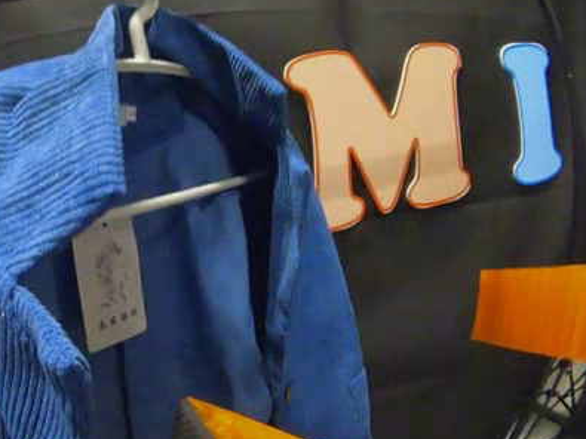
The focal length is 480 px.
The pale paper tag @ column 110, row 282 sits 257 mm from the camera.
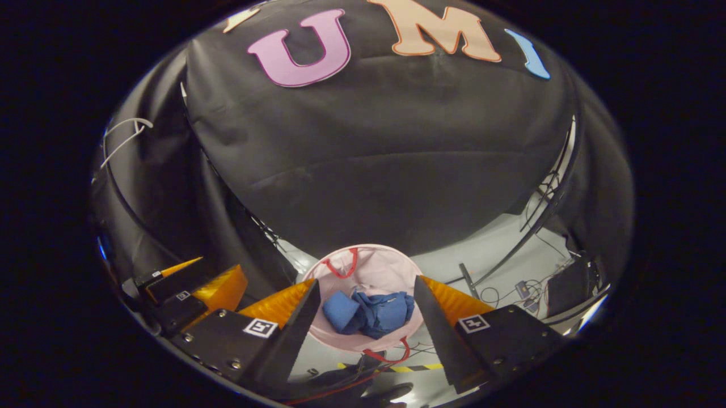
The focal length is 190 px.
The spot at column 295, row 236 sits 795 mm from the camera.
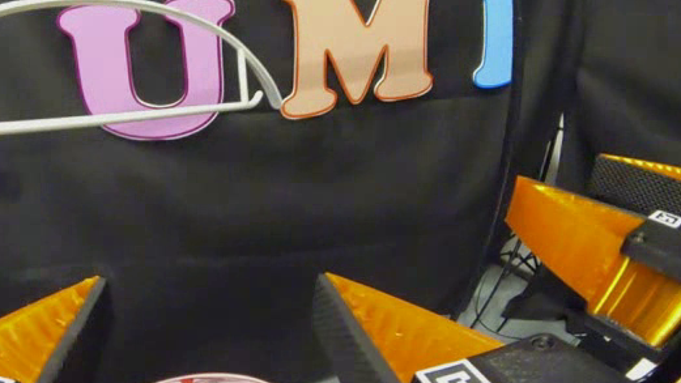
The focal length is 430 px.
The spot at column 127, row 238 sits 696 mm from the camera.
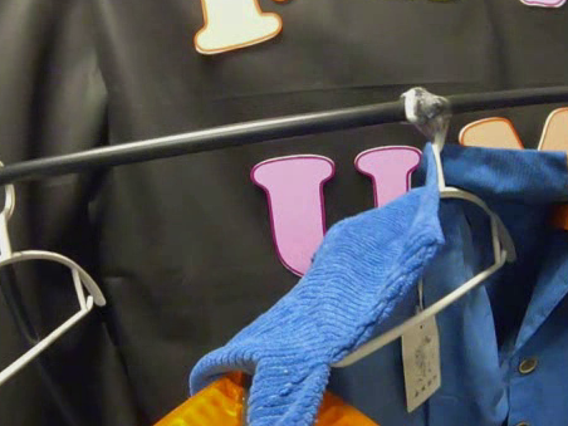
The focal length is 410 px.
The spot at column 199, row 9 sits 657 mm from the camera.
